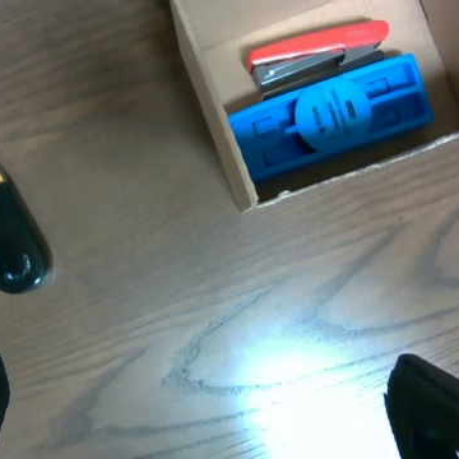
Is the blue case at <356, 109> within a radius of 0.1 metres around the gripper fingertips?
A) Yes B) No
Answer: B) No
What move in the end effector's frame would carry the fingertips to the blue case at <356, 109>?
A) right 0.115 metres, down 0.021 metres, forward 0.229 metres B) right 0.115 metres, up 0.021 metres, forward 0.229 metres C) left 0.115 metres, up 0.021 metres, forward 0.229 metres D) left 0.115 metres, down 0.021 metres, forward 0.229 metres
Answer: B) right 0.115 metres, up 0.021 metres, forward 0.229 metres
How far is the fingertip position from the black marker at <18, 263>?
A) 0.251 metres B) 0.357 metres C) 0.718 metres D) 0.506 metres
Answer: A) 0.251 metres
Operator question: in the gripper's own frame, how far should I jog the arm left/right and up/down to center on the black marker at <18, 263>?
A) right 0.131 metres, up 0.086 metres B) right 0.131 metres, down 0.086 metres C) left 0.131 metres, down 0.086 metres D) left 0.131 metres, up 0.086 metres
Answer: C) left 0.131 metres, down 0.086 metres
